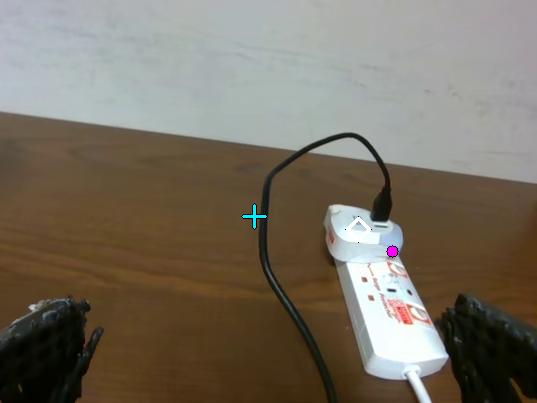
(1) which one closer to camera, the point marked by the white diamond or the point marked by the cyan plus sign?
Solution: point marked by the white diamond
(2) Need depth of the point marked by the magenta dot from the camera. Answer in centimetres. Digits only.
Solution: 34.3
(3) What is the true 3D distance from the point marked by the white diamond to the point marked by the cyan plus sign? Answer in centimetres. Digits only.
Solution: 13.5
